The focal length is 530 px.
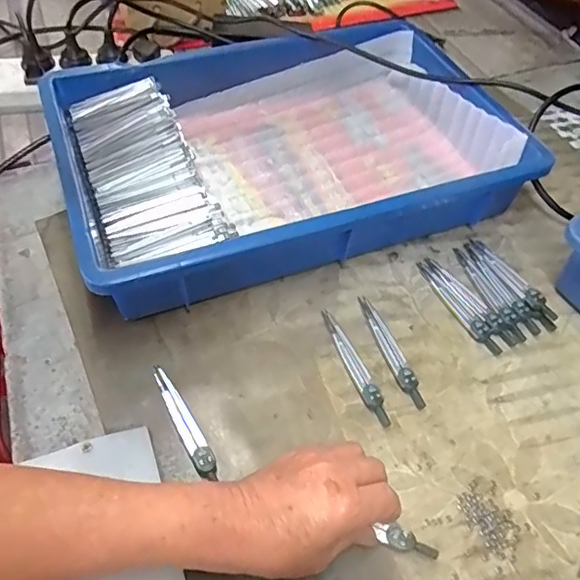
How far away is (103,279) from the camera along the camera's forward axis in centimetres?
37.2

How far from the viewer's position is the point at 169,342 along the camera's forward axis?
1.424ft

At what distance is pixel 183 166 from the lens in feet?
1.546

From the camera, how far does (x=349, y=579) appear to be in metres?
0.336

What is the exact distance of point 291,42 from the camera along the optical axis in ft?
1.909

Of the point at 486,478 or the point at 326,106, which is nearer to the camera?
the point at 486,478

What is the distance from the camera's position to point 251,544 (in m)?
0.290

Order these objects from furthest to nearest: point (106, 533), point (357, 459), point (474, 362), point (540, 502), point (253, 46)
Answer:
point (253, 46) > point (474, 362) > point (540, 502) > point (357, 459) > point (106, 533)

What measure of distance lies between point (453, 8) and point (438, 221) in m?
0.468

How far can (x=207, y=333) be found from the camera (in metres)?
0.441

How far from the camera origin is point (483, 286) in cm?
48.3

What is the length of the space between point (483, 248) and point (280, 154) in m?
0.232

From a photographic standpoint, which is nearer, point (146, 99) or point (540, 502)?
point (540, 502)

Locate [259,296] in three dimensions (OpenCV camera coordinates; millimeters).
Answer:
(-27, 6, 468)

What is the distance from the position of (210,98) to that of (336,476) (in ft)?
1.456

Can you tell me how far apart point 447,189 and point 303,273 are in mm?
146

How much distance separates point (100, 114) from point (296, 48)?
229 millimetres

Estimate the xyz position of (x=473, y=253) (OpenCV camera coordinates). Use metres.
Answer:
(0.178, -0.035, 0.507)

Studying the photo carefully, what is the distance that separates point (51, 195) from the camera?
1.695 feet

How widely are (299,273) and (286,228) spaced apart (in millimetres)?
77

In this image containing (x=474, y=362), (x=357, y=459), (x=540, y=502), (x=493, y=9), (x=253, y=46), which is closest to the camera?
(x=357, y=459)

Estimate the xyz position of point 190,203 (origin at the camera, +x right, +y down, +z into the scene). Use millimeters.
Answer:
(-89, -77, 469)

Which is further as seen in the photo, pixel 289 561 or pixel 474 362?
pixel 474 362
